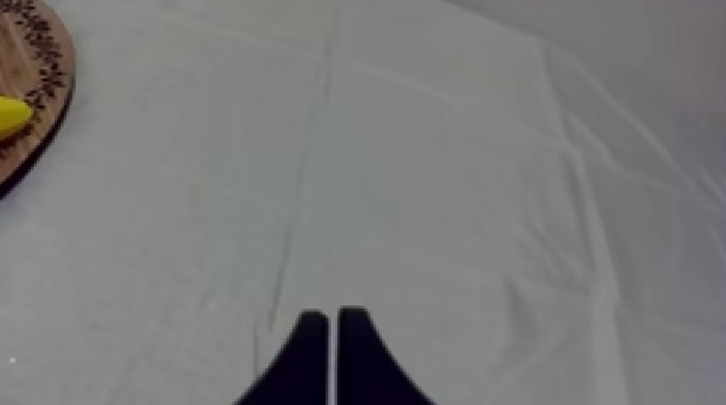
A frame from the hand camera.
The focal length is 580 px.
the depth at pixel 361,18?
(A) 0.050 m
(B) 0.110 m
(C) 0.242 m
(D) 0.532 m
D
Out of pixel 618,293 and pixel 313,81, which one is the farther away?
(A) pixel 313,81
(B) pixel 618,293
A
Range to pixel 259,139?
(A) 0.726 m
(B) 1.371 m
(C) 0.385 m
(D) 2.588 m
C
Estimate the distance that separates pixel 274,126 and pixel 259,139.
0.020 m
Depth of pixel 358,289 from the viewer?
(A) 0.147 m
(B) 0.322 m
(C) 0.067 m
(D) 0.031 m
B
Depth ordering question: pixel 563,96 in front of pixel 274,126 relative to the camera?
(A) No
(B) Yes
A
